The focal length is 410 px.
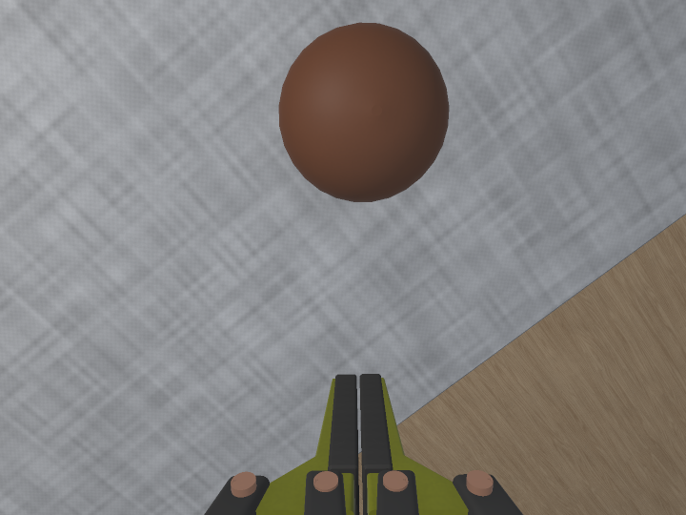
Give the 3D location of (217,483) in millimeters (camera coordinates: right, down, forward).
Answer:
(-73, 132, 242)

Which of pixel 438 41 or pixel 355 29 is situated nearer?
pixel 355 29

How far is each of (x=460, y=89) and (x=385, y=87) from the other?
0.270 feet

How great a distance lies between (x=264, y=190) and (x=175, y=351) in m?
0.098

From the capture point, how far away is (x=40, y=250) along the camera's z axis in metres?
0.201

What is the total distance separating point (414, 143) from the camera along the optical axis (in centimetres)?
14.2

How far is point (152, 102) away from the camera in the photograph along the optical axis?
0.189m

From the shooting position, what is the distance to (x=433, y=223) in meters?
0.214

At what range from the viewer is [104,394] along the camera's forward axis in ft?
0.729

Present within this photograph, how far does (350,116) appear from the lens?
135 mm

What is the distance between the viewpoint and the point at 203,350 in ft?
0.724

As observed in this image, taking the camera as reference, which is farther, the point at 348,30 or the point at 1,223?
the point at 1,223

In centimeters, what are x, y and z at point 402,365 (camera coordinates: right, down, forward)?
(3.3, 6.1, 23.3)

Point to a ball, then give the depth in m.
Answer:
(363, 112), 0.134 m

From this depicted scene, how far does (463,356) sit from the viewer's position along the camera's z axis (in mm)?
235

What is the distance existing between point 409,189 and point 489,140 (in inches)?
1.81

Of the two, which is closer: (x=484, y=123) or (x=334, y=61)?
(x=334, y=61)

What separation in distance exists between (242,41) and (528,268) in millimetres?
182
